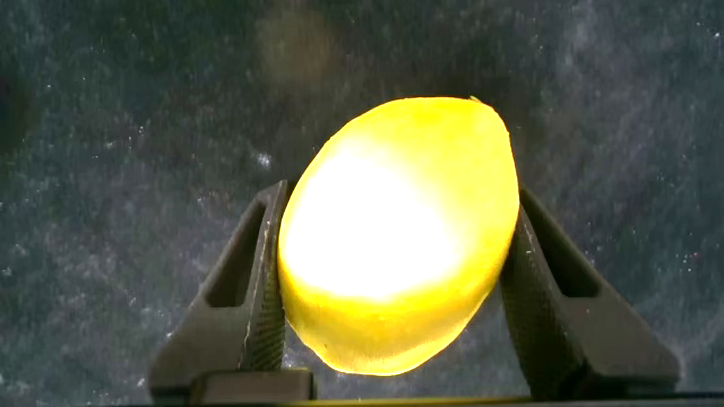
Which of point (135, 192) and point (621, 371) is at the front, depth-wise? point (621, 371)
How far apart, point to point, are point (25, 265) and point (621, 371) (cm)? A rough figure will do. 17 cm
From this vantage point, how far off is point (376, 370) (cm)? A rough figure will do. 9 cm
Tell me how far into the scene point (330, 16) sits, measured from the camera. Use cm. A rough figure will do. 12 cm
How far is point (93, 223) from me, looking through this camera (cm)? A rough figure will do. 12 cm
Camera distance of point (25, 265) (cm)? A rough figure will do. 12 cm
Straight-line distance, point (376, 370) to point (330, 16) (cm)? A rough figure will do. 11 cm
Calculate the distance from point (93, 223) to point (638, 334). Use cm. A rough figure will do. 15 cm
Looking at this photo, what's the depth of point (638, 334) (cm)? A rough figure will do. 7 cm
